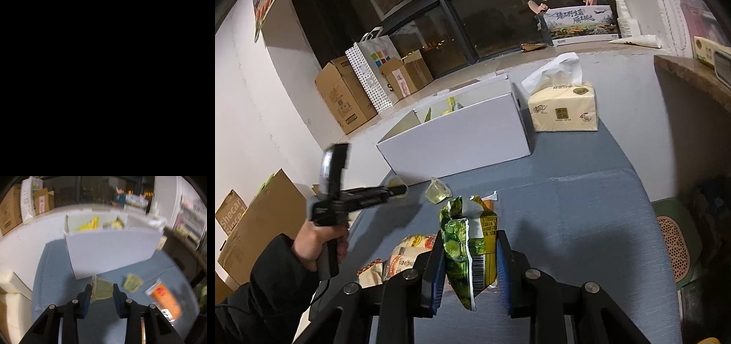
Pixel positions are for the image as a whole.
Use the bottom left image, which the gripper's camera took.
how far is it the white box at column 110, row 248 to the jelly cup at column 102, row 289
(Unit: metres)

0.085 m.

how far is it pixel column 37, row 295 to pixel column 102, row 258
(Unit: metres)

0.186 m.

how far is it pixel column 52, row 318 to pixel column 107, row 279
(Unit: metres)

0.157 m.

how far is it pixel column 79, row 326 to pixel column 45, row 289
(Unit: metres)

0.118 m.

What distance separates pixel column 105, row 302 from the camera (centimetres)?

15.1 cm.

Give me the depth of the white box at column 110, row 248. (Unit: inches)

6.2 in.

